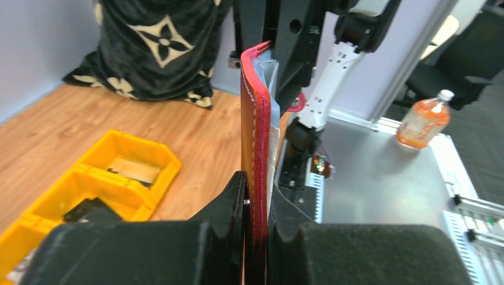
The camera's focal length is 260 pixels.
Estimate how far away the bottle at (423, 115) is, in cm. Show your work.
True size ≈ 11.2 cm
Edges: (413, 105), (440, 131)
Size in pixels = √((440 - 413)² + (131 - 105)²) = 37 px
Distance = focal length · true size / size in pixels = 260 · 11.2 / 37 = 78.7 cm
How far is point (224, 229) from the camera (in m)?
0.070
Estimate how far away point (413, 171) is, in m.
0.779
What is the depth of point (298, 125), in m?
0.616
